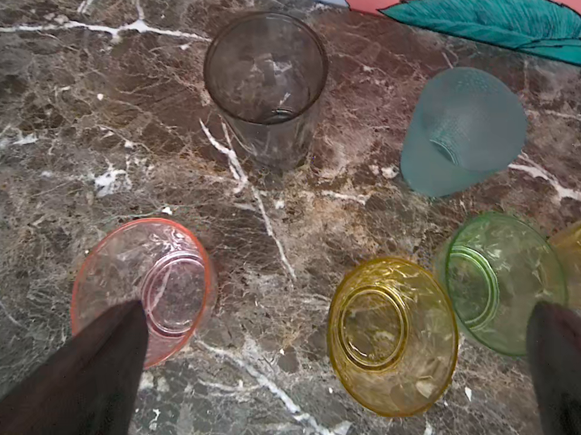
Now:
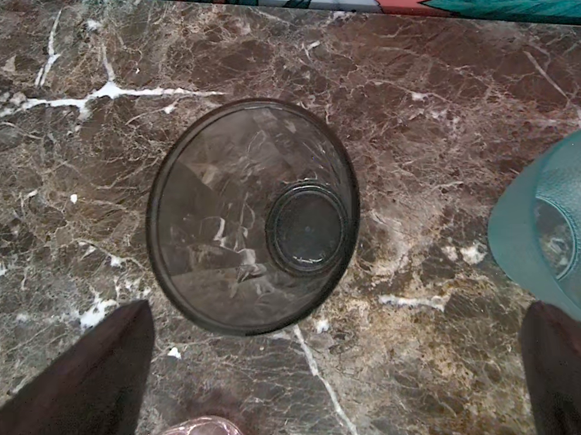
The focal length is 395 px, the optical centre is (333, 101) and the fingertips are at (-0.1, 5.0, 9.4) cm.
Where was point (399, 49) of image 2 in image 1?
[359, 36]
